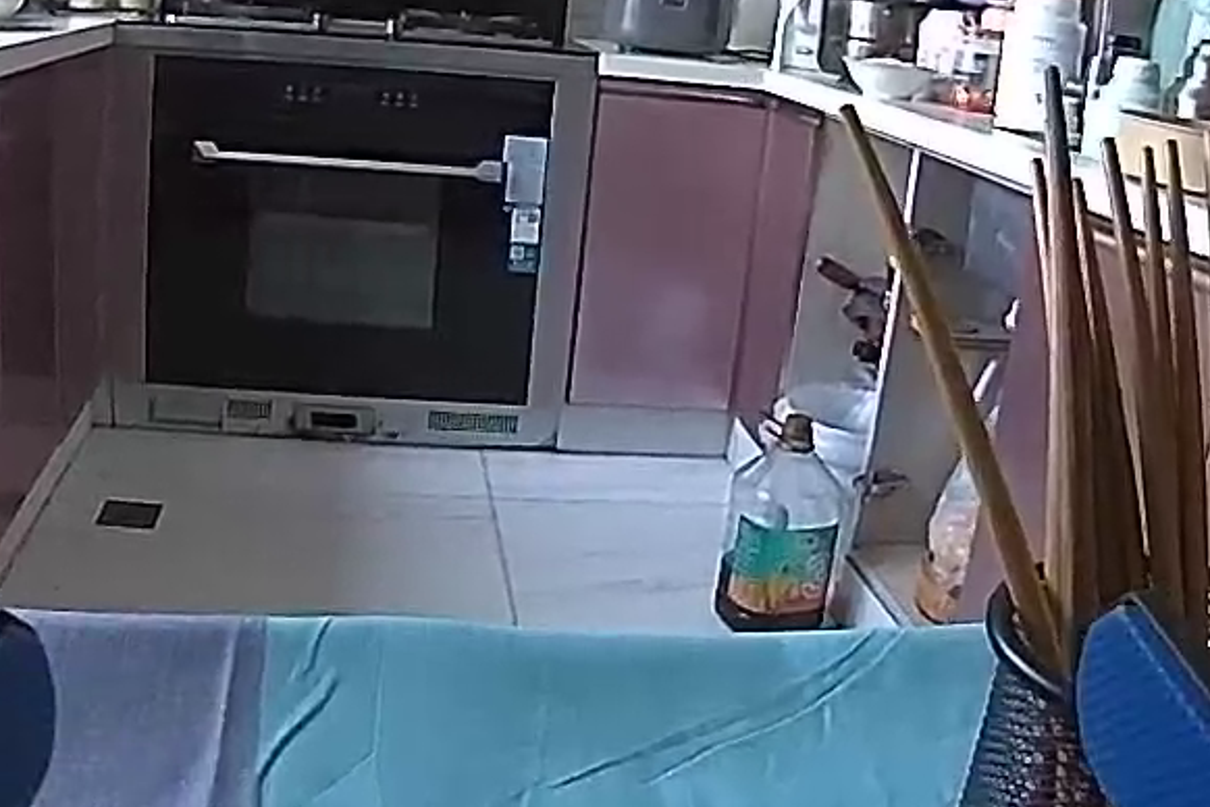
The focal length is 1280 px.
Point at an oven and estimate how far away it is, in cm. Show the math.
Location: (360, 217)
Opposite edges: (149, 224), (579, 251)
Size in the image = √((579 − 149)² + (251 − 224)²) = 431 px
True size ≈ 81.0 cm
Distance from the camera = focal length × true size / size in the image = 1280 × 81.0 / 431 = 240.6 cm
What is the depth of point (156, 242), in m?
2.303
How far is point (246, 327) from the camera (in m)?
2.375
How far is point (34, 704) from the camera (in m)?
0.101
